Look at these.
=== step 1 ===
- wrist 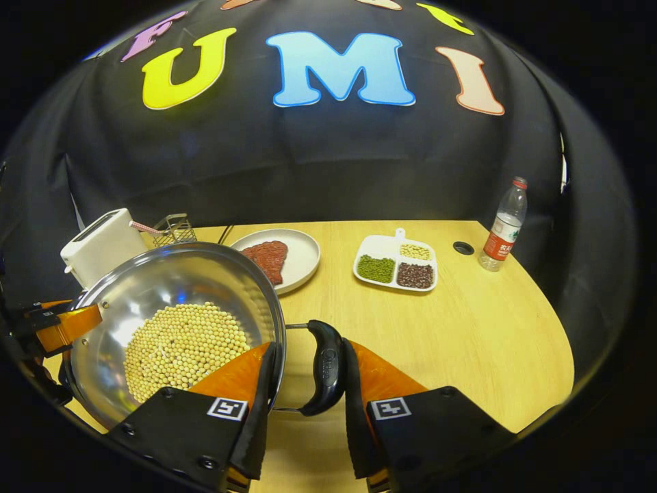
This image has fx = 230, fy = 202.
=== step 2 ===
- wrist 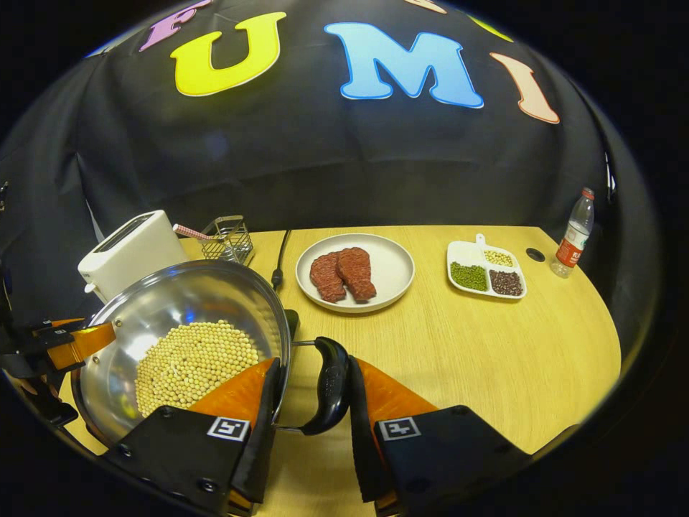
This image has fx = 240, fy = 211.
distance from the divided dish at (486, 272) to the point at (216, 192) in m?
0.690

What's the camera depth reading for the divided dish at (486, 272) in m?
0.384

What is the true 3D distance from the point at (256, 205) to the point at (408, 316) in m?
0.489

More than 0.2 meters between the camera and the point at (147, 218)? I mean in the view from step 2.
yes

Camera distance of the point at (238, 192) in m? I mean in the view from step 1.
0.578

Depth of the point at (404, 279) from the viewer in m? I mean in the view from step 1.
0.383

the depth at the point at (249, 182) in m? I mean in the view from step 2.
0.535

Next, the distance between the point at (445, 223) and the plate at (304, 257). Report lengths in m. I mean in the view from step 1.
0.436

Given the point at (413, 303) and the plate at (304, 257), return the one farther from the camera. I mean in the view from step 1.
plate at (304, 257)

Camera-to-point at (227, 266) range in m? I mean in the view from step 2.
0.215

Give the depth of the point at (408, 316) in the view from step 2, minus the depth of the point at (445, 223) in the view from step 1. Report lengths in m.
-0.257

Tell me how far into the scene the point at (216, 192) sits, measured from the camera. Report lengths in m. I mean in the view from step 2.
0.546

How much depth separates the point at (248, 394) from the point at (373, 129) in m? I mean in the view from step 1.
0.404

